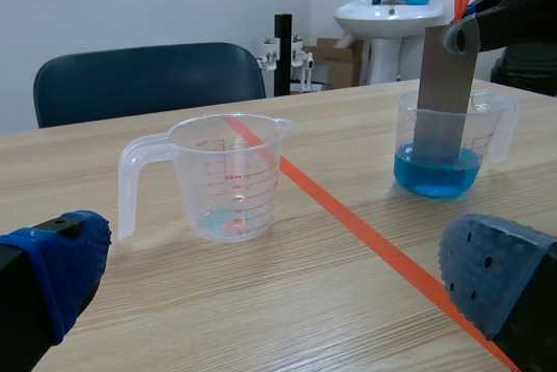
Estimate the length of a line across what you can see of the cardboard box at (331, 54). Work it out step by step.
Real span ≈ 28.1 cm
Endpoints: (330, 84), (333, 38)
Apparent span = √((333 - 330)² + (84 - 38)²) = 46 px
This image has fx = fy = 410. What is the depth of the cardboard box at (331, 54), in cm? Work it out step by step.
Depth = focal length × real span / apparent span = 410 × 28.1 / 46 = 250.5 cm
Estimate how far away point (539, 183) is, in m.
0.422
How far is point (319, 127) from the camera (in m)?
0.592
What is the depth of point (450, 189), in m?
0.390
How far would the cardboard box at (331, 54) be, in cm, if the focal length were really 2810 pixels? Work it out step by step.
Depth = focal length × real span / apparent span = 2810 × 28.1 / 46 = 1716.5 cm
